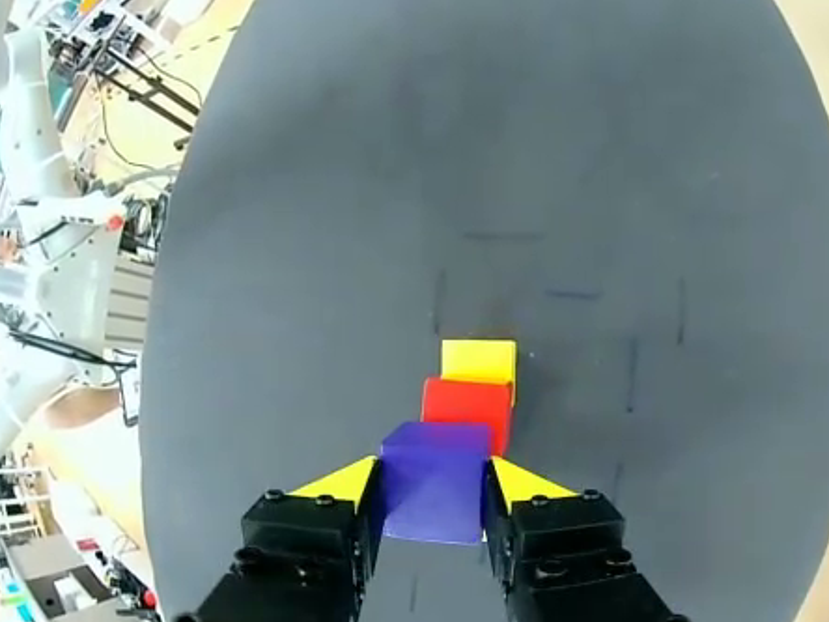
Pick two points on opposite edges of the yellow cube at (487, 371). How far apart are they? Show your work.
True size: about 3.0 cm
Endpoints: (441, 371), (514, 371)
Size in pixels = 514 - 441 = 73 px
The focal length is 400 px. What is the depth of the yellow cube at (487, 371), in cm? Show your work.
Depth = focal length * true size / size in pixels = 400 * 3.0 / 73 = 16.4 cm
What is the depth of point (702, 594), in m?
0.192
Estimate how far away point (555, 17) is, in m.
0.267
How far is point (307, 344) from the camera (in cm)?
28.5
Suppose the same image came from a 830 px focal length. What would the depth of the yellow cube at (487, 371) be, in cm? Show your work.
Depth = focal length * true size / size in pixels = 830 * 3.0 / 73 = 34.1 cm
